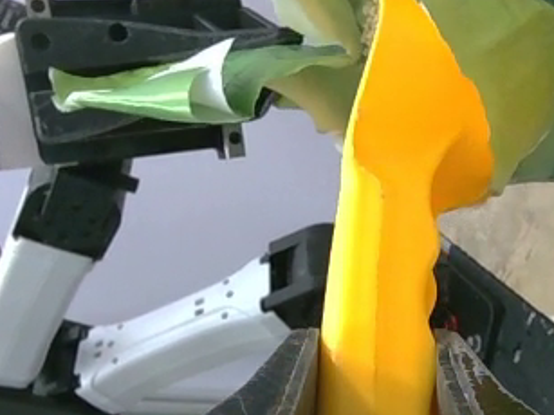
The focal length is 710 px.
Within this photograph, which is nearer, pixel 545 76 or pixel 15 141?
pixel 545 76

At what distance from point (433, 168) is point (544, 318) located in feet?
1.014

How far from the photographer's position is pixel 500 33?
0.189 metres

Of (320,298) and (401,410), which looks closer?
(401,410)

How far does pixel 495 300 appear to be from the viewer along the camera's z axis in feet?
1.614

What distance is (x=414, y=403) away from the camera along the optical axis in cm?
11.4

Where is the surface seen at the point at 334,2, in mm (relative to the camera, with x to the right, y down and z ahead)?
(17, -60, 213)

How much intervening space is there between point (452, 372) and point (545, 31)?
128 mm

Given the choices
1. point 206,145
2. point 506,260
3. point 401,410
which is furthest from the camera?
point 506,260

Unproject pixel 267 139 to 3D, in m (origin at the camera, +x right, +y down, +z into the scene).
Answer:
(-0.008, -0.077, 0.840)

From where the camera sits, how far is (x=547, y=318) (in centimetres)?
42.6

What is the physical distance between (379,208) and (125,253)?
740 millimetres

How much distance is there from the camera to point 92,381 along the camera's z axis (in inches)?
23.62

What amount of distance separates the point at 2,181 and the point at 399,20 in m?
0.725

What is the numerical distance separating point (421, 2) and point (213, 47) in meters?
0.105

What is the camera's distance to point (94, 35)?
0.311m

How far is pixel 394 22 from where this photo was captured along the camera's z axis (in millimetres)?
178

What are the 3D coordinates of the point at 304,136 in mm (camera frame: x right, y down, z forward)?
(34, -82, 843)

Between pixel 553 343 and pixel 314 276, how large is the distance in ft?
0.605

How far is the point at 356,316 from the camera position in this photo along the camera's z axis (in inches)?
5.09

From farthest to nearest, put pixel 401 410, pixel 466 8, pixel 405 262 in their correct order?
pixel 466 8 > pixel 405 262 > pixel 401 410

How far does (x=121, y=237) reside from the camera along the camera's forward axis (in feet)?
2.803

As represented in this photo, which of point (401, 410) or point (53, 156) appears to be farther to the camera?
point (53, 156)
